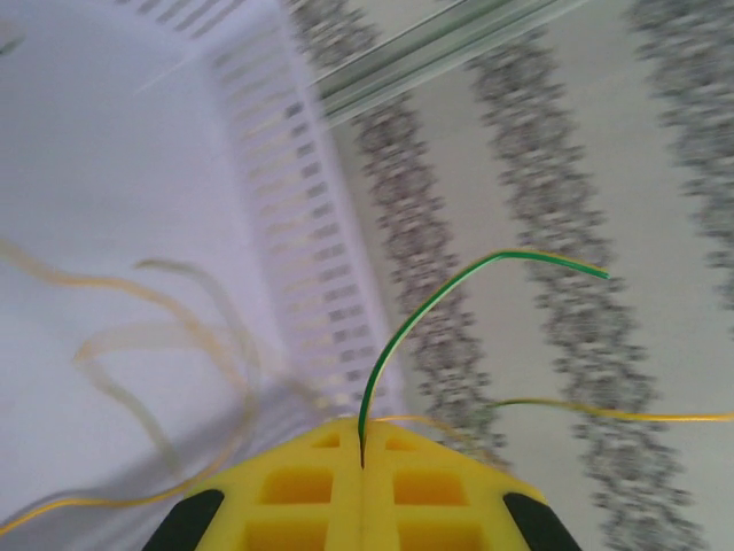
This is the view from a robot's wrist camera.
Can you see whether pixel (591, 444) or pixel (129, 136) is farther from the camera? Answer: Pixel (591, 444).
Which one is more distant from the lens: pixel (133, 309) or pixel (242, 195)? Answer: Pixel (242, 195).
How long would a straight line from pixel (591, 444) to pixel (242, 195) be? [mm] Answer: 361 mm.
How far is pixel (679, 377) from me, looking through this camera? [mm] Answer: 361 mm.
